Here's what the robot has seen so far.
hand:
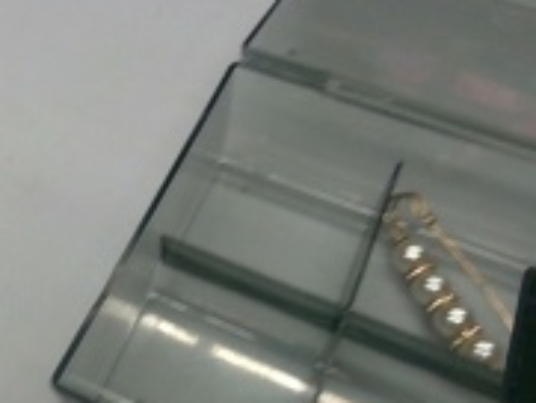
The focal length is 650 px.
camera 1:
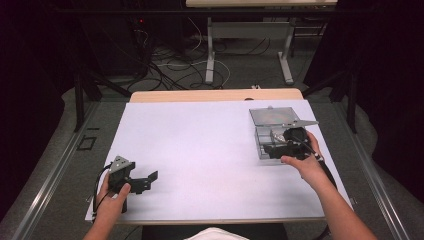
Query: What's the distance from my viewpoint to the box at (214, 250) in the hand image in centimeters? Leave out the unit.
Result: 22.8
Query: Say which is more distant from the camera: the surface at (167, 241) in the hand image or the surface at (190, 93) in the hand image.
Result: surface at (190, 93) in the hand image
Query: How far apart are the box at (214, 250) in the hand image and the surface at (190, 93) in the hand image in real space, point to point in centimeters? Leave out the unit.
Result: 7.8
